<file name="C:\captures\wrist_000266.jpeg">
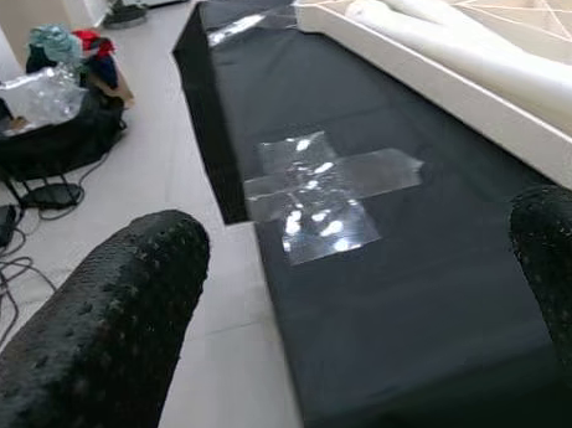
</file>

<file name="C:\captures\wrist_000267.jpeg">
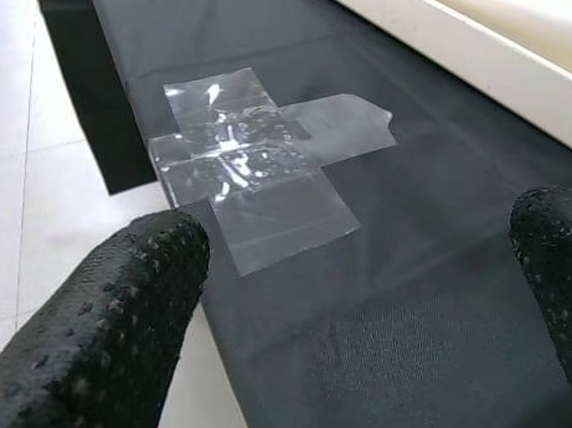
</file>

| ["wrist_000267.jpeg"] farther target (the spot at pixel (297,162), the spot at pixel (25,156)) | the spot at pixel (25,156) |
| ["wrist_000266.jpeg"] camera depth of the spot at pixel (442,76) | 15.3 in |
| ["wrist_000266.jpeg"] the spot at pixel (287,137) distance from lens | 16.3 in |
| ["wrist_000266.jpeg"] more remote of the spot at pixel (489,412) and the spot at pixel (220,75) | the spot at pixel (220,75) |
